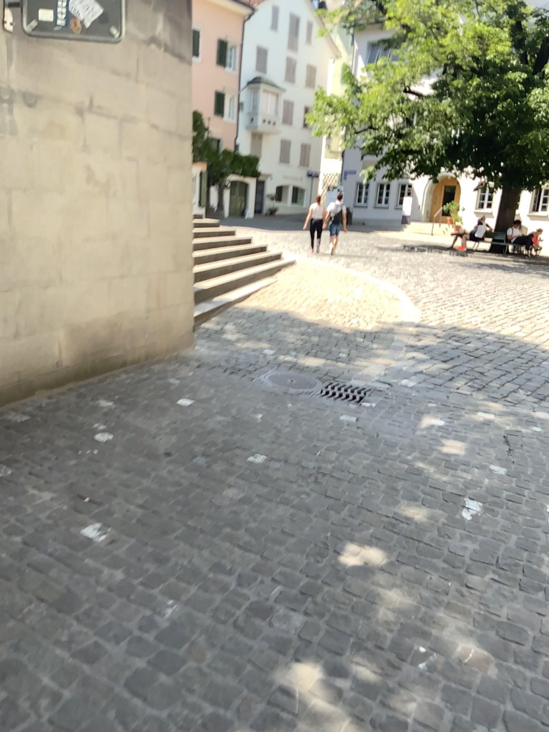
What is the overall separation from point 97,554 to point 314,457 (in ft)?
4.90

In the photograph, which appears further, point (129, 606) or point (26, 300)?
point (26, 300)

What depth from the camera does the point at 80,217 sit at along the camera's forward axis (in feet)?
13.7

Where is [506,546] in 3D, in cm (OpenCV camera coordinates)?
(104, 82, 273)

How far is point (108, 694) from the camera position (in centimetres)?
171

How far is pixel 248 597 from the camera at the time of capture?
221 cm

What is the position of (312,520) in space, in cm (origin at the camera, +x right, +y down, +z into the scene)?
(17, 72, 279)

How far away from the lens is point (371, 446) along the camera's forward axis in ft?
12.4

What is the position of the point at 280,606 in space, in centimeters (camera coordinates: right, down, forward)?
(2, 87, 218)

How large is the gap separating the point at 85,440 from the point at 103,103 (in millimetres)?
2426

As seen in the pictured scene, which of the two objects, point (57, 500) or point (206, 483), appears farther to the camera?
point (206, 483)

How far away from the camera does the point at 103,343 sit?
457 centimetres

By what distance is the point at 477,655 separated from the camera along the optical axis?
2.04 m

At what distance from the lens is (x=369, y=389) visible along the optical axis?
4957 mm

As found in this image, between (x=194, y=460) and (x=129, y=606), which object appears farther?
(x=194, y=460)

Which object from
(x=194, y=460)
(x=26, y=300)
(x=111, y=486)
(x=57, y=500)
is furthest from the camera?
(x=26, y=300)

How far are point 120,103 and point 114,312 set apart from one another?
153 centimetres

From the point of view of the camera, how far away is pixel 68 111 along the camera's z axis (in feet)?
13.0

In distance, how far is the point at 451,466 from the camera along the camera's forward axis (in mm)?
3553

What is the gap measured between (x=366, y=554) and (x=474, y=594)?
45 centimetres

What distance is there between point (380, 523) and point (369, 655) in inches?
34.8

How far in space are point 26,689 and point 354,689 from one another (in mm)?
952

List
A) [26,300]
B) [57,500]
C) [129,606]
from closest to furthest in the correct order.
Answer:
[129,606], [57,500], [26,300]
